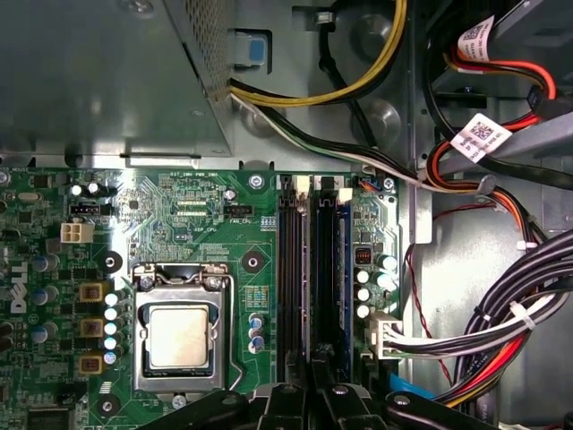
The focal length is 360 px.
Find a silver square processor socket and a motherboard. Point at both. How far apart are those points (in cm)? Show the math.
Silver square processor socket: at (177, 327), depth ≈ 18.2 cm
Motherboard: at (158, 288), depth ≈ 18.4 cm
Gap in the image plane ≈ 2.2 cm
Depth gap = 18.4 - 18.2 = 0.2 cm
Distance = sqrt(gap in the image plane^2 + depth gap^2) = sqrt(2.2^2 + 0.2^2) = 2.2 cm
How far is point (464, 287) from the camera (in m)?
0.215
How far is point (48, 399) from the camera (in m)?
0.182
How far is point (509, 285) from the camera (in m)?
0.150
